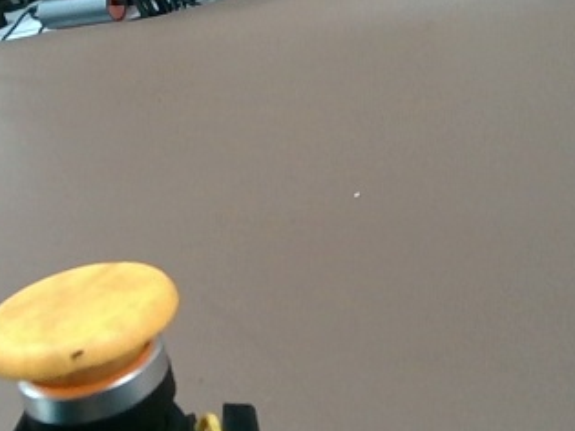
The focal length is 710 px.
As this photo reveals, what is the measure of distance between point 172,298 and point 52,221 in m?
0.229

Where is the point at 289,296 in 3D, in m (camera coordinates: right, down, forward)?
(0.000, 0.028, 0.248)

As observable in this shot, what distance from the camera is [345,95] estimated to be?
14.84 inches

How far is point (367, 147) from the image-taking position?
326mm

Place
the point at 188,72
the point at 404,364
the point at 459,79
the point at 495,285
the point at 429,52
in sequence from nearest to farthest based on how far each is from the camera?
the point at 404,364, the point at 495,285, the point at 459,79, the point at 429,52, the point at 188,72

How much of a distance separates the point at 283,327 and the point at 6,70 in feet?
1.500

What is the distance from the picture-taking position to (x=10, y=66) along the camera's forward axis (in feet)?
1.952

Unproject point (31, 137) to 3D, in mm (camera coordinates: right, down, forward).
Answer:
(-163, -49, 433)

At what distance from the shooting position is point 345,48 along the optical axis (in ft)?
1.417

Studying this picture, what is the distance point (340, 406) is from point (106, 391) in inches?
4.06

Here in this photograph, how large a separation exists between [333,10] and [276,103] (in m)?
0.142

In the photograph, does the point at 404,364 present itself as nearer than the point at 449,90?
Yes

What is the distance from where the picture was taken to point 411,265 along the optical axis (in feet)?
0.817

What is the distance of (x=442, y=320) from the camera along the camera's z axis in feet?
0.735

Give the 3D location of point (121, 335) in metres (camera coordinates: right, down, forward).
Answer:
(-0.027, 0.019, 0.112)

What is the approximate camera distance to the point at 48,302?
12.3 cm

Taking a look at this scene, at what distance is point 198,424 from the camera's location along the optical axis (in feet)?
0.466

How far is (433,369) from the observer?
0.683 feet

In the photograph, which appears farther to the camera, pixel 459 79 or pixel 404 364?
pixel 459 79

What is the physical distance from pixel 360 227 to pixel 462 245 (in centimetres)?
3.9

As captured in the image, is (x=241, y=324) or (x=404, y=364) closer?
(x=404, y=364)

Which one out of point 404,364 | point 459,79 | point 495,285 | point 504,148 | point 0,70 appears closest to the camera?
point 404,364

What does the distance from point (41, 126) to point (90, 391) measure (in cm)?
36.8
